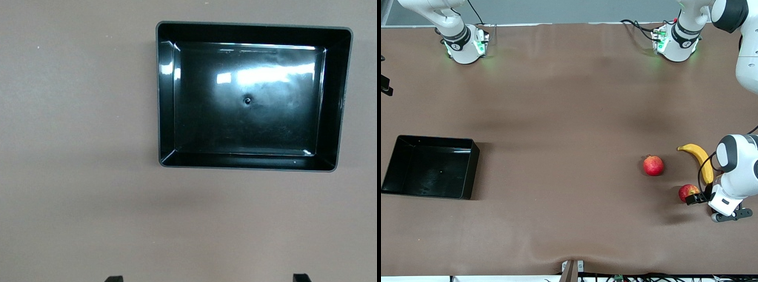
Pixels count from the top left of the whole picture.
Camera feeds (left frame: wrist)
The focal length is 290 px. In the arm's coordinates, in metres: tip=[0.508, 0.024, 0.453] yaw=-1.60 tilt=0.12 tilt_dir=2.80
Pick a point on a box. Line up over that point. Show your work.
Box: pixel (167, 93)
Spot straight below the gripper: (228, 155)
Offset right in the image ≈ -0.112 m
Offset up in the image ≈ 0.125 m
Image right, in the arm's axes = (cos(yaw), sin(yaw)) = (cos(-1.60), sin(-1.60)) = (-0.029, -1.000)
Image up, in the arm's axes = (-sin(yaw), cos(yaw)) = (1.000, -0.029)
Move = offset right × image right + offset up × image up = -0.112 × (-0.029, -1.000) + 0.125 × (1.000, -0.029) = (0.128, 0.108) m
Goal = tip + move = (0.508, 0.024) + (0.128, 0.108) = (0.636, 0.132) m
Distance to move = √(0.128² + 0.108²) = 0.167 m
Lined up before the move (within 0.02 m)? 0.167 ≥ 0.02, so no
